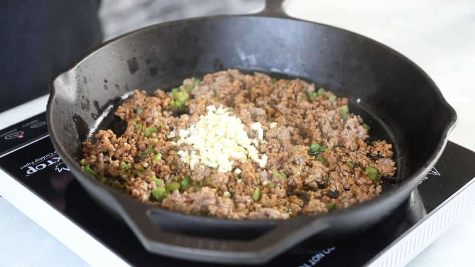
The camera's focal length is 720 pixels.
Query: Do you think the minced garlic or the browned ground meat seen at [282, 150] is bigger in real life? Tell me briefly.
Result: The browned ground meat, I'd say.
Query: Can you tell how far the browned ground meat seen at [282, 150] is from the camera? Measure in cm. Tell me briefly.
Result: Somewhere near 58.1 cm.
